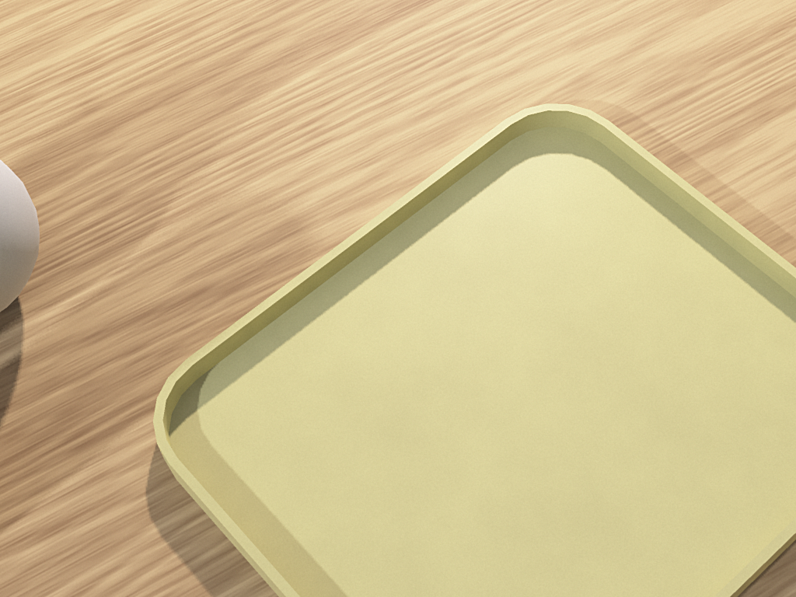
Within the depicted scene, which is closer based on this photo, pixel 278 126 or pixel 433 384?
pixel 433 384

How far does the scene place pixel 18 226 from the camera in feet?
1.592

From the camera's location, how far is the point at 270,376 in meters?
0.499

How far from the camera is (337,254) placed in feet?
1.681

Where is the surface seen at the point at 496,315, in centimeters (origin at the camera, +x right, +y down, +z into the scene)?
(3.7, 0.7, 50.8)

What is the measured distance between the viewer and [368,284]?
51.8 centimetres

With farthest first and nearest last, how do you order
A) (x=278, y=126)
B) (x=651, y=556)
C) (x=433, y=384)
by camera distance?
(x=278, y=126)
(x=433, y=384)
(x=651, y=556)

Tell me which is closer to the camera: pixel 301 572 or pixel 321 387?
pixel 301 572

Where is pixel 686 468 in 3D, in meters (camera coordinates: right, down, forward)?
(0.100, 0.059, 0.473)

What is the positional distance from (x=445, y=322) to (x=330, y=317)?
4.3 cm

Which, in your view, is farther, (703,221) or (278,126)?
(278,126)

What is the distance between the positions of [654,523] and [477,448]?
0.216 feet

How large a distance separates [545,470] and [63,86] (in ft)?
0.874

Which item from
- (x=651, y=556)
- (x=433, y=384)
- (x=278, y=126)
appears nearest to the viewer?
(x=651, y=556)

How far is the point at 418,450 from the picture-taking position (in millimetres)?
481

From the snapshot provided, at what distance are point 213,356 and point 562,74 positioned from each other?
19.3cm

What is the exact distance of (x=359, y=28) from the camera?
0.589m

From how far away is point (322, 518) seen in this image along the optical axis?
0.469 m

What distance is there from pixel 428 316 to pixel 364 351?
1.09 inches

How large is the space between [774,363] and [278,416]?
0.180 meters

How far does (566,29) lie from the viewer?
0.583m

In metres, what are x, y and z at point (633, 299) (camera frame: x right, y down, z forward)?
(0.088, 0.000, 0.509)

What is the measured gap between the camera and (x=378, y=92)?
570mm
